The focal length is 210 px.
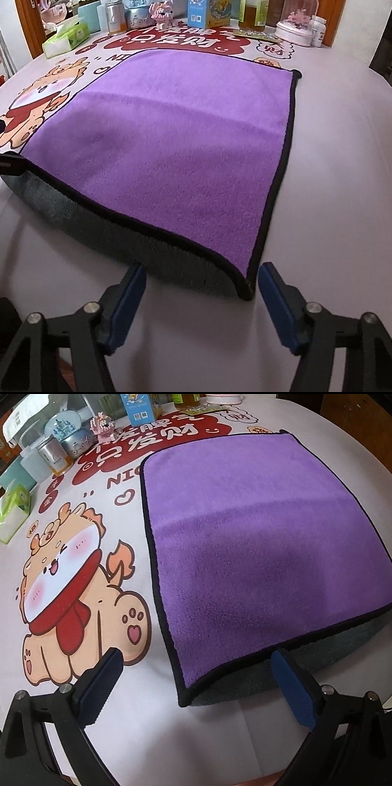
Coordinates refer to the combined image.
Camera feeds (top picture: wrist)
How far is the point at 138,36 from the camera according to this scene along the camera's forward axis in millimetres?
405

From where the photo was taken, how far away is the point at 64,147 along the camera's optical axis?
192 millimetres

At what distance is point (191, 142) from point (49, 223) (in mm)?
148

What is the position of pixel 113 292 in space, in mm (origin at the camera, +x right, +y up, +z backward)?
(-37, -42, -82)

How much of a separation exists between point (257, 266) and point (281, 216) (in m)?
0.05

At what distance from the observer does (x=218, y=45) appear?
1.144 ft

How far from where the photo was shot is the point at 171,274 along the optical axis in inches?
5.17

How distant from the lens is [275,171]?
17.5 centimetres

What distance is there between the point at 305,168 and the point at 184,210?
0.12 m

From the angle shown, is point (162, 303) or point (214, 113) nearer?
point (162, 303)

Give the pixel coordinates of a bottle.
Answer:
(254, 7)

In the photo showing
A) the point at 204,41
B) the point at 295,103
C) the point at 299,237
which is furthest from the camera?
the point at 204,41

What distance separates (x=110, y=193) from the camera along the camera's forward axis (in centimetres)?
16.2

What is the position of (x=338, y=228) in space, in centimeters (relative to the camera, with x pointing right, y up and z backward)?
(12.2, -2.6, -15.0)

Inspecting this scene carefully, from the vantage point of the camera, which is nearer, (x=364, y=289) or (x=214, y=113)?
(x=364, y=289)

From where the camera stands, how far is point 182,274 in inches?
5.13

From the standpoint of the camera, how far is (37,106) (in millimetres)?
257

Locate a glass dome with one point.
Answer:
[299, 17]

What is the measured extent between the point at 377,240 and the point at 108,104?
1.082 feet
